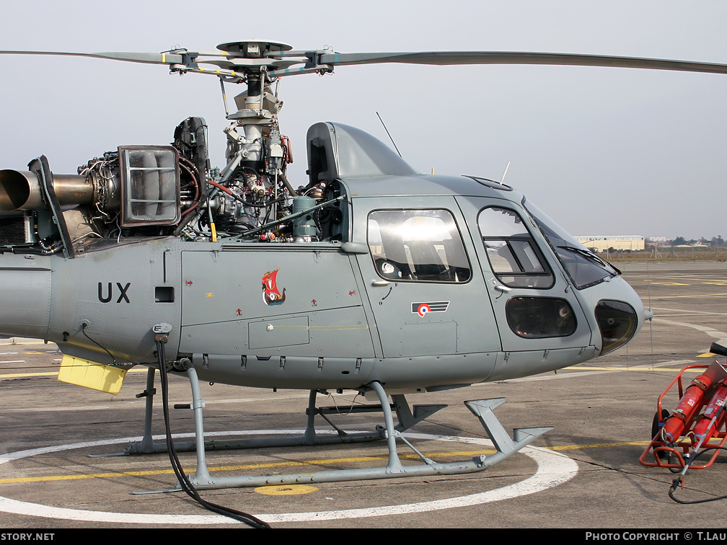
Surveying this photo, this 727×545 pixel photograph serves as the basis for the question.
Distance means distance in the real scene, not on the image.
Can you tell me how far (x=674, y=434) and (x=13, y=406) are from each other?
32.2ft

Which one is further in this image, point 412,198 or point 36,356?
point 36,356

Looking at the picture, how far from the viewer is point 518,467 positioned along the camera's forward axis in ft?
25.5

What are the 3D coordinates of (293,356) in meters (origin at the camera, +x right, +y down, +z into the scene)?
(-0.69, 0.84, 7.25)

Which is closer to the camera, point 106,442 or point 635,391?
point 106,442

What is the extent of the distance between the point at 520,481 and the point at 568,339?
169 cm

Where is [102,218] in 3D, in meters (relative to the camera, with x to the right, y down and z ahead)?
(-2.55, -0.53, 7.12)

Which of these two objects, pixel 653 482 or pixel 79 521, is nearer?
pixel 79 521

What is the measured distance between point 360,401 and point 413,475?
229 inches

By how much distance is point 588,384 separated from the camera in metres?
13.7

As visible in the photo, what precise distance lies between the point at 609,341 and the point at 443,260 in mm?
2207

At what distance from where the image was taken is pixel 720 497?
6.59 meters

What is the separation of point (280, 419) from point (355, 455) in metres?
2.65

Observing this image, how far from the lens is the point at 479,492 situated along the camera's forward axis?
6.80m

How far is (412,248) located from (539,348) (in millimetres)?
1782

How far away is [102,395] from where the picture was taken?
514 inches

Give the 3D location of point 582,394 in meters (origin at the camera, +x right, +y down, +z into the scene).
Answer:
(3.78, 2.11, 12.61)

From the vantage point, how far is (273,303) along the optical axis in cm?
719

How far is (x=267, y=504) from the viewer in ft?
21.1

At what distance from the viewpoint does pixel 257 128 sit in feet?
25.5

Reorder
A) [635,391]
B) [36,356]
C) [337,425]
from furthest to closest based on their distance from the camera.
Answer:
[36,356] > [635,391] > [337,425]

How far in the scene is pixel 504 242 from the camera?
7.90m

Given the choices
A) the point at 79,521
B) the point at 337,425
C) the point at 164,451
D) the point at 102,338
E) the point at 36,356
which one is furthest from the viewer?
the point at 36,356
